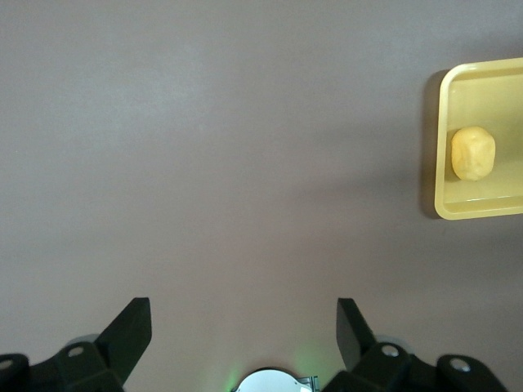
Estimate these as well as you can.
(1) how far away is the potato from the camera in this shot
Solution: 0.509 meters
(2) longest dimension the potato
Solution: 0.089 meters
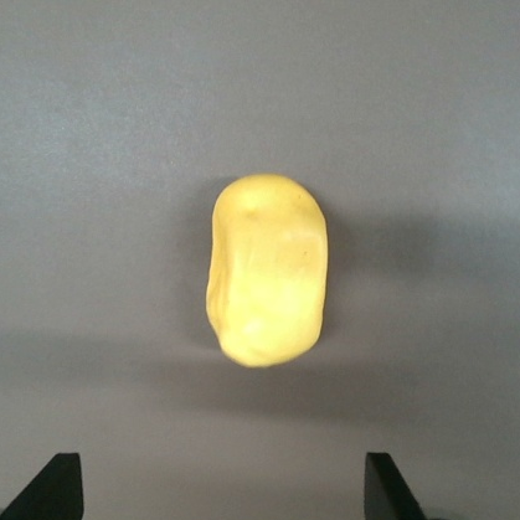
(3) how far away is the yellow-orange potato from the camera in this shot
Solution: 0.185 meters
(4) longest dimension the yellow-orange potato
Solution: 0.079 meters
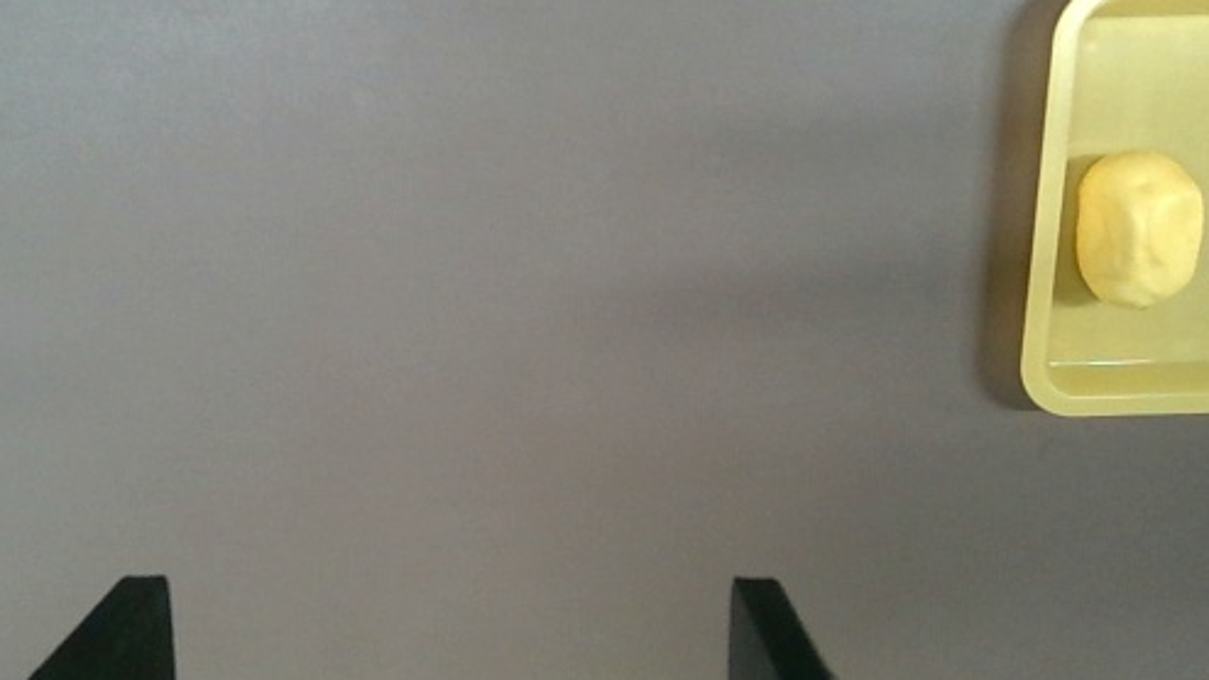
(5) how far away is the potato from the camera in this shot
Solution: 0.530 meters
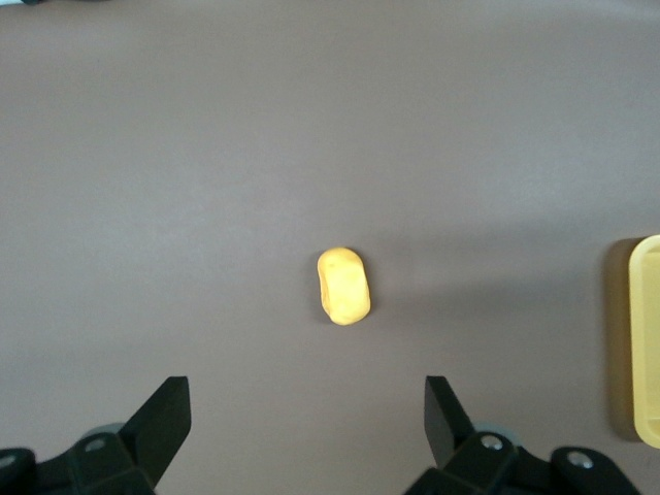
(6) how far away is the potato from the camera in this shot
Solution: 0.427 meters
